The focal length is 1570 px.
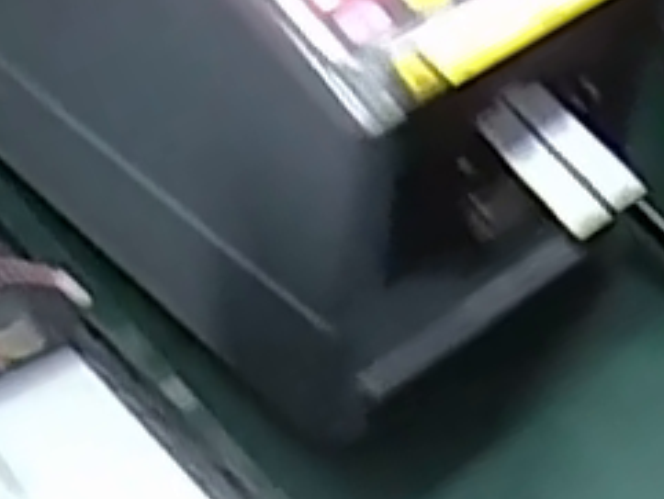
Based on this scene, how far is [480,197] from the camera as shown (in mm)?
362

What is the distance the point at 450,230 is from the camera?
0.362 meters

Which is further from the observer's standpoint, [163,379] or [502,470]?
[502,470]

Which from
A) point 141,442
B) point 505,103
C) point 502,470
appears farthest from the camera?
point 502,470

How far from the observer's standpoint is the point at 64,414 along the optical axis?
25.6cm

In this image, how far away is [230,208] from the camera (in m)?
0.377

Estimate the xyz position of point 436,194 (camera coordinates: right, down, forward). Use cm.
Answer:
(2.4, -1.3, 36.0)

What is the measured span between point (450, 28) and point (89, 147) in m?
0.130

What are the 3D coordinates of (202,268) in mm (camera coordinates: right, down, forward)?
(-33, 5, 401)

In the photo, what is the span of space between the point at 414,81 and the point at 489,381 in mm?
120

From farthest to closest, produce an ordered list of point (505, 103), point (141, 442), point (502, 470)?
1. point (502, 470)
2. point (505, 103)
3. point (141, 442)

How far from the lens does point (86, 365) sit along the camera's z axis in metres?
0.263

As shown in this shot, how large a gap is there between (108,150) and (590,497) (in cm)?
15.2

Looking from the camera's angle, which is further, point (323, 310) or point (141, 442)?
point (323, 310)

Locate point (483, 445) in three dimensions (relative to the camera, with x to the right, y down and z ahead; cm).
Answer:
(3.8, 4.9, 40.3)

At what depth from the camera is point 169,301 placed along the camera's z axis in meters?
0.425

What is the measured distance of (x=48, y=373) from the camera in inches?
10.31

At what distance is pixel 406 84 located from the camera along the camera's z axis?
324 millimetres

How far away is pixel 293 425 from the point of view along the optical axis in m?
0.402

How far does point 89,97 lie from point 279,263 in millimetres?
79

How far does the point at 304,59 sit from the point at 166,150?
0.075m

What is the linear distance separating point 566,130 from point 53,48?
0.461ft
